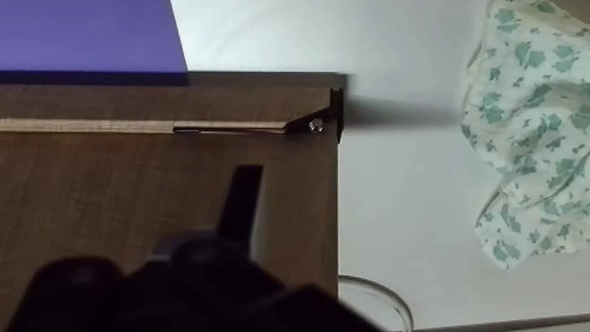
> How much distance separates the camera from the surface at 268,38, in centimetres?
52.0 cm
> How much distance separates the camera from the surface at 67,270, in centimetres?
10.9 cm
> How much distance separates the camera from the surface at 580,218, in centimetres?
53.9 cm
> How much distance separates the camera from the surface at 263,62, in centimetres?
53.1 cm
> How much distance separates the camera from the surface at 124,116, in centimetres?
51.2 cm
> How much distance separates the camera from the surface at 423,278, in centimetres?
63.6 cm
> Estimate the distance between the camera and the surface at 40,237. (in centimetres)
46.5 cm
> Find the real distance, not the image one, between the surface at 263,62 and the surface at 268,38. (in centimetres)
2.1 cm
